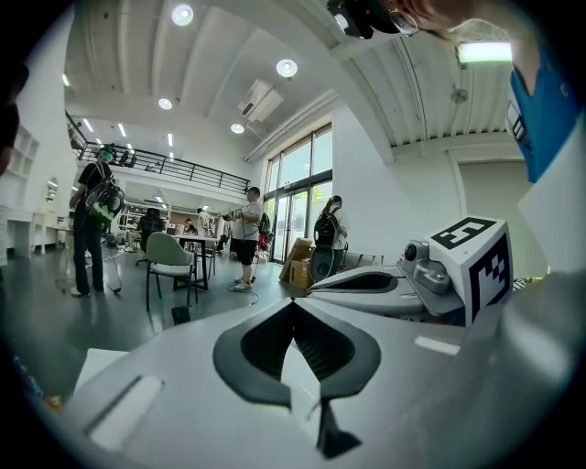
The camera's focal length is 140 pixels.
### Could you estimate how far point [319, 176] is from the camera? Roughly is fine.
3.6 m

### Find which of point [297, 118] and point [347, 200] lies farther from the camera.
Point [297, 118]

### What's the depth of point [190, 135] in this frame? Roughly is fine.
4.3 m

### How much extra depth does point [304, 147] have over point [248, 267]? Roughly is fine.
2.2 m

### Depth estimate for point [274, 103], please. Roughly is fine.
3.5 m

